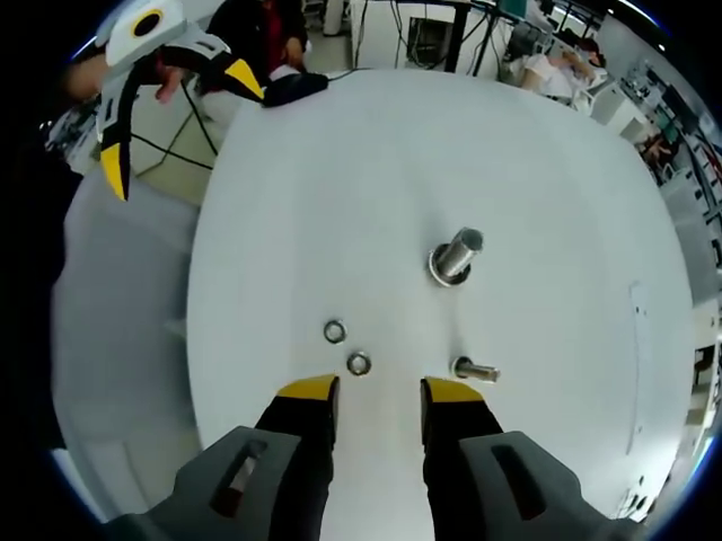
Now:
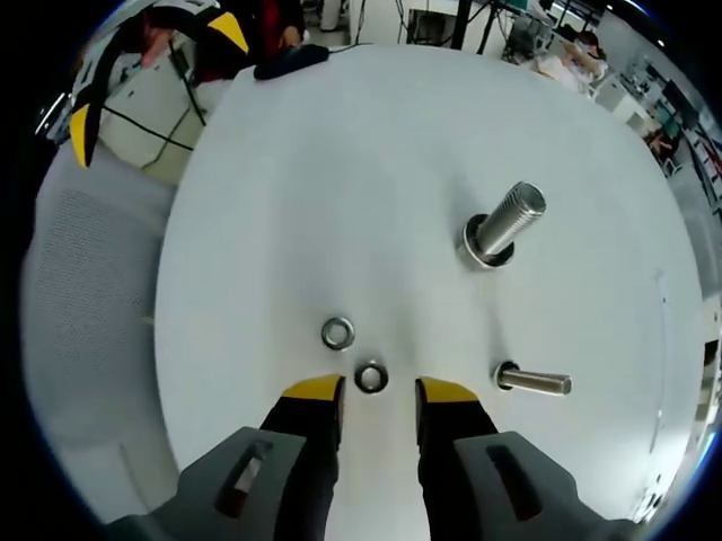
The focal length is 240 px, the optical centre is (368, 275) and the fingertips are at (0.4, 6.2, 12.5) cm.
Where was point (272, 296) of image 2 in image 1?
[285, 305]
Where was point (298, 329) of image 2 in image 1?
[303, 330]
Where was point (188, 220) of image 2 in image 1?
[213, 241]
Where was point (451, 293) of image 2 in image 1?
[419, 305]
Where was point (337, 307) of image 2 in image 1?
[333, 312]
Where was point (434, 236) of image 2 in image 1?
[409, 259]
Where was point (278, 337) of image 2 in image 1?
[289, 335]
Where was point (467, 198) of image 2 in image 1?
[439, 223]
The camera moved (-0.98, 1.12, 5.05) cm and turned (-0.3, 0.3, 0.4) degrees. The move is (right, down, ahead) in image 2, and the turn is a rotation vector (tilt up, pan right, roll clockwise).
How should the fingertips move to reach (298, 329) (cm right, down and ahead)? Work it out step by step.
Same point in image 1: (303, 330)
Lens distortion: small
With the camera's turn undone = (303, 330) rotated by (0.3, -0.3, -0.4) degrees = (302, 329)
Parallax in x = 302 - 298 = 4 px, too small to triangulate
Depth by eye ≈ 13.3 cm
Right of the camera ≈ -4.1 cm
Down from the camera ≈ 3.2 cm
From the fingertips = (right, down, depth) - fingertips = (-4.1, 3.2, 13.3) - (0.4, 6.2, 12.5) = (-4.5, -3.0, 0.8) cm
Between the fingers? no
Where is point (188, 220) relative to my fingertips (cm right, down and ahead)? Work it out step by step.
Same point in image 1: (213, 241)
Lens distortion: too large to triangulate
Depth by eye ≈ 15.8 cm
Right of the camera ≈ -15.3 cm
Down from the camera ≈ -4.7 cm
From the fingertips = (right, down, depth) - fingertips = (-15.3, -4.7, 15.8) - (0.4, 6.2, 12.5) = (-15.7, -10.9, 3.3) cm
Between the fingers? no
